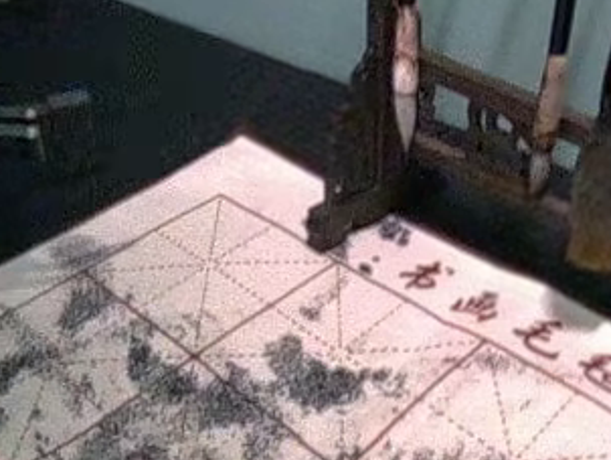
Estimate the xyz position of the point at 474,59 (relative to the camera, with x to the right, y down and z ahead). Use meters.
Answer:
(0.108, -0.108, 0.509)

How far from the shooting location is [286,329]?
0.393 meters

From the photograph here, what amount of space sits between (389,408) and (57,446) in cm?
14.5

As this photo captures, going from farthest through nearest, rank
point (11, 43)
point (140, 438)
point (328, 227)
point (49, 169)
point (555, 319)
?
point (11, 43) → point (49, 169) → point (328, 227) → point (555, 319) → point (140, 438)

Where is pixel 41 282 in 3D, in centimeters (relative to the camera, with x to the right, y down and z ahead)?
(-14.2, 2.9, 43.7)

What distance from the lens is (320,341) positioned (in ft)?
1.263

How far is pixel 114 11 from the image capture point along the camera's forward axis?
0.744 meters

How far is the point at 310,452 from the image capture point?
33.1 centimetres

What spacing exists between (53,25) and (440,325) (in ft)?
1.637

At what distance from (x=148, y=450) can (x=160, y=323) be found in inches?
3.09

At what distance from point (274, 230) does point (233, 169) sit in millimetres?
73

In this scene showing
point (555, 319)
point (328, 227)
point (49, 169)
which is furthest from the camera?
point (49, 169)

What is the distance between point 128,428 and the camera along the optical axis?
35.0cm

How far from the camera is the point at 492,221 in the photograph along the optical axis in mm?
448

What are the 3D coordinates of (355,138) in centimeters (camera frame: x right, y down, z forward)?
(2.6, -4.7, 42.1)

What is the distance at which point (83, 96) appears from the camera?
1.189ft

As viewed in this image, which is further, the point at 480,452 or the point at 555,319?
the point at 555,319

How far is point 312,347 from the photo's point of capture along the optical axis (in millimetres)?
382

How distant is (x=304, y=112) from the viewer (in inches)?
22.27

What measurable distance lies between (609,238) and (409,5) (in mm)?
140

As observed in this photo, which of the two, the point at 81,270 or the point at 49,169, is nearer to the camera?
the point at 81,270

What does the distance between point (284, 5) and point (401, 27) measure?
0.859 feet

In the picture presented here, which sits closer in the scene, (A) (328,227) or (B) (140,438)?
(B) (140,438)
